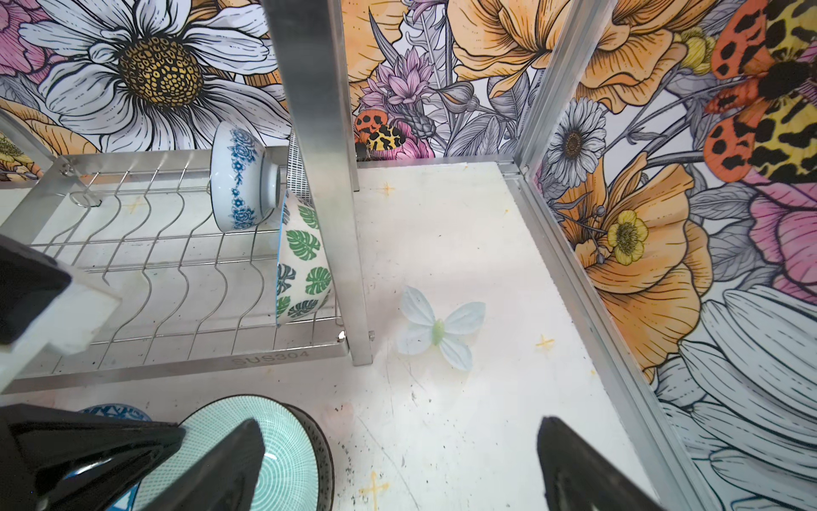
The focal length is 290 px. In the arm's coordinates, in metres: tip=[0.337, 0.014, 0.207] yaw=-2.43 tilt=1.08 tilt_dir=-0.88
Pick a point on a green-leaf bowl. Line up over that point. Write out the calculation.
Green-leaf bowl: pixel (303, 261)
Where the gripper would land: (392, 466)
Offset right in the image ≈ -0.074 m
Offset up in the image ≈ 0.126 m
Image right, in the arm's axes = (cos(yaw), sin(yaw)) = (cos(-2.43), sin(-2.43)) = (-0.757, -0.653)
Image up, in the arm's axes = (-sin(yaw), cos(yaw)) = (0.653, -0.757)
Move = offset right · image right + offset up · image up = -0.074 · (-0.757, -0.653) + 0.126 · (0.653, -0.757) = (0.138, -0.047) m
New position = tip + move = (0.337, 0.014) + (0.138, -0.047) = (0.475, -0.033) m
Length of the move = √(0.138² + (-0.047)²) = 0.146 m
Lined up before moving (within 0.02 m)? 0.146 ≥ 0.02, so no
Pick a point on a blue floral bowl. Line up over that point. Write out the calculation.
Blue floral bowl: pixel (237, 177)
Where the gripper would land: (392, 466)
Offset right in the image ≈ -0.163 m
Offset up in the image ≈ 0.233 m
Image right, in the arm's axes = (cos(yaw), sin(yaw)) = (cos(-2.43), sin(-2.43)) = (-0.757, -0.653)
Image up, in the arm's axes = (-sin(yaw), cos(yaw)) = (0.653, -0.757)
Move = offset right · image right + offset up · image up = -0.163 · (-0.757, -0.653) + 0.233 · (0.653, -0.757) = (0.276, -0.070) m
New position = tip + move = (0.337, 0.014) + (0.276, -0.070) = (0.613, -0.056) m
Length of the move = √(0.276² + (-0.070)²) = 0.285 m
Lined up before moving (within 0.02 m)? 0.285 ≥ 0.02, so no
